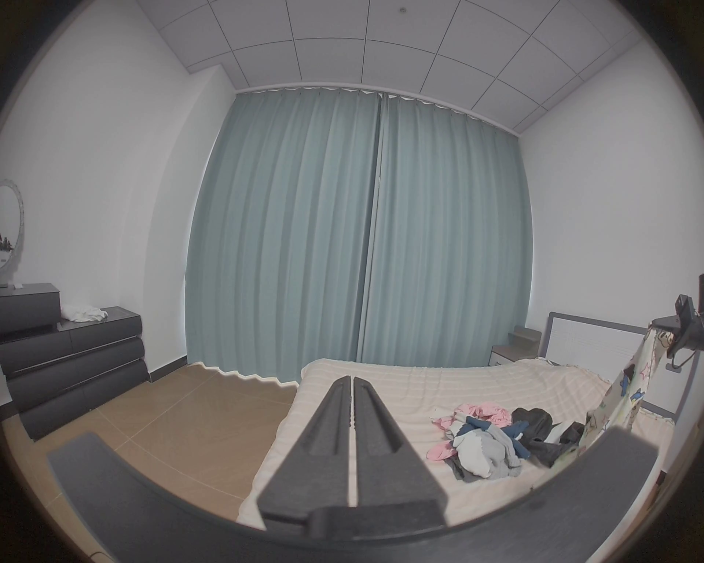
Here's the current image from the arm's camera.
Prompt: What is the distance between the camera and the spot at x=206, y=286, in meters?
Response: Somewhere near 1.401 meters.

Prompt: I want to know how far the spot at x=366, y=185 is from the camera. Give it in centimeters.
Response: It's roughly 141.5 centimeters from the lens.

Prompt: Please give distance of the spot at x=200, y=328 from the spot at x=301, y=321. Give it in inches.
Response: Approximately 39.1 inches.

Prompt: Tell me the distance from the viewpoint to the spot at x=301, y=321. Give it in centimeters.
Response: Its depth is about 145.6 centimeters.

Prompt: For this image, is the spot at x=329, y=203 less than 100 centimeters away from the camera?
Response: No

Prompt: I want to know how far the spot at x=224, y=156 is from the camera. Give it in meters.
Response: The camera is 1.370 meters from the spot at x=224, y=156.

